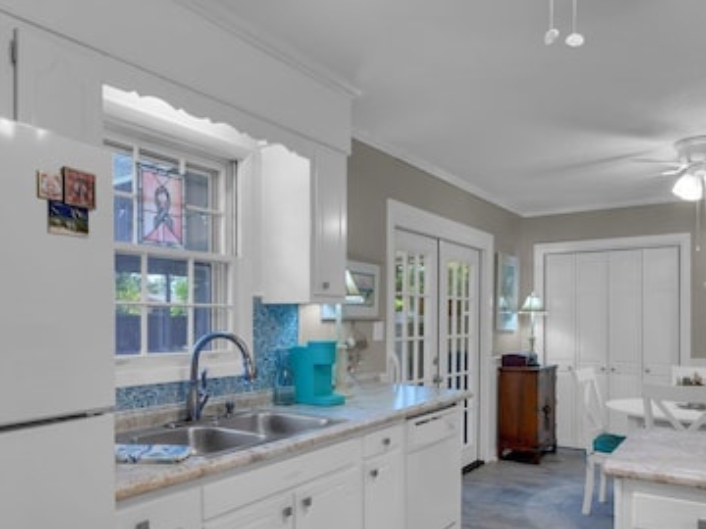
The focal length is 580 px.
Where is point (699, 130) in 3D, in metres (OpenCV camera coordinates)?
(2.10, -0.80, 3.71)

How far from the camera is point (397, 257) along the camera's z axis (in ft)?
13.6

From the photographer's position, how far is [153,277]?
247 centimetres

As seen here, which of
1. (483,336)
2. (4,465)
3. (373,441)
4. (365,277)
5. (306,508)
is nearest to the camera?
(4,465)

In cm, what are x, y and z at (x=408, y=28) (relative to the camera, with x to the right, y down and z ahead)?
(22, -94, 244)

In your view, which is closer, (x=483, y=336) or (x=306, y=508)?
(x=306, y=508)

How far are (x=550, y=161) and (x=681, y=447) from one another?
2863 millimetres

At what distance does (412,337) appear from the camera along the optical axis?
170 inches

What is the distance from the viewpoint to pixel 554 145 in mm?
4034

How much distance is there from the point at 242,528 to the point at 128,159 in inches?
59.2

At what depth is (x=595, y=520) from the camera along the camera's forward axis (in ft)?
12.3

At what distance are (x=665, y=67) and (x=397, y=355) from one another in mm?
2313

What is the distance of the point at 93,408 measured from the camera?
1.13 metres

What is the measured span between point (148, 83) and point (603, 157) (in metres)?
3.40

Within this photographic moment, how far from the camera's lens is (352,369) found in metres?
3.50

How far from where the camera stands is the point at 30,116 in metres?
1.60

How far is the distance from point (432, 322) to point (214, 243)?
89.6 inches

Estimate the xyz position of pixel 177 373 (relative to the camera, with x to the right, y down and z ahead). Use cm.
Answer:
(-74, 46, 238)

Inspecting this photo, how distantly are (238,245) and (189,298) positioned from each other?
14.7 inches

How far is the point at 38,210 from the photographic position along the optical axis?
3.46 feet

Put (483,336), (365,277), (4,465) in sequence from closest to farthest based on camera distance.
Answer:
1. (4,465)
2. (365,277)
3. (483,336)

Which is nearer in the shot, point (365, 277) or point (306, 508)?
point (306, 508)

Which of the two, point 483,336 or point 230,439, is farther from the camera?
point 483,336
